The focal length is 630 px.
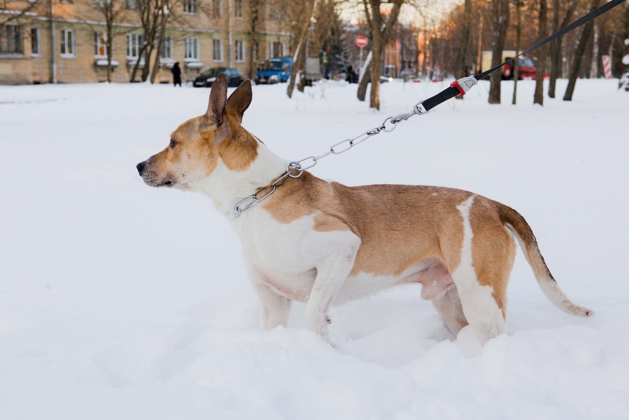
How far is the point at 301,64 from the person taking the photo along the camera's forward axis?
134 feet

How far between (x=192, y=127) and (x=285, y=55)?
5939cm

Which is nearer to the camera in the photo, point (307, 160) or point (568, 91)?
point (307, 160)

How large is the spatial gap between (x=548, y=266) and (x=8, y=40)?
45994 mm

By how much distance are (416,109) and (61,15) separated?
47017 mm

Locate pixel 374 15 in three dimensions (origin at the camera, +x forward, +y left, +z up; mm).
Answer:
(19156, -1817, 5906)

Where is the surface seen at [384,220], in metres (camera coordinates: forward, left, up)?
(3.85, -0.43, -0.06)

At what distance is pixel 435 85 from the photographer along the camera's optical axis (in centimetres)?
4250

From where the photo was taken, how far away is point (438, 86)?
39.9m

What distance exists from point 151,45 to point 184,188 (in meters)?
44.0

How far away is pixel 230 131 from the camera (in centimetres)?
376

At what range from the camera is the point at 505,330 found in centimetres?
366

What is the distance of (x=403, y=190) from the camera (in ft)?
13.1

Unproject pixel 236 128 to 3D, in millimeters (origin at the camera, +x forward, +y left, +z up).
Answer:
(3799, 470, 492)

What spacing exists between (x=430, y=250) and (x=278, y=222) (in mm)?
939

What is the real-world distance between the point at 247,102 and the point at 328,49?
5820 cm

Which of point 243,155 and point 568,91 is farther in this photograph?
point 568,91

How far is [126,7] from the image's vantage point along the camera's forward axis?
46.8 metres

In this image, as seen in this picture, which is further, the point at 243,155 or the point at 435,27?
the point at 435,27

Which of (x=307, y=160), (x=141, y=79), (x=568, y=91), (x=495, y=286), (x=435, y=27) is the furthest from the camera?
(x=141, y=79)

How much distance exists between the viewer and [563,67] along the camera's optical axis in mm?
75562

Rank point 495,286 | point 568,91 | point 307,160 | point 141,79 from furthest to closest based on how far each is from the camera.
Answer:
point 141,79 > point 568,91 > point 307,160 > point 495,286

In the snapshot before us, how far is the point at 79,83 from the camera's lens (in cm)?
4356
